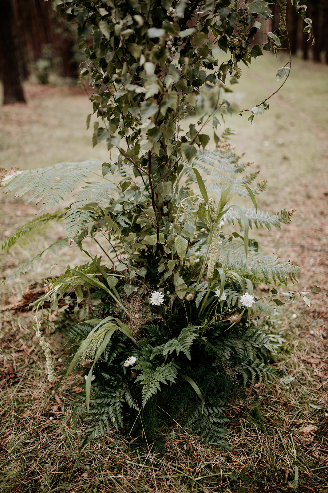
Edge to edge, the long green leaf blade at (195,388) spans 16 mm.
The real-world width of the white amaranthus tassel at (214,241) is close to 20 mm.
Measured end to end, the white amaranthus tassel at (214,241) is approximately 233 mm.
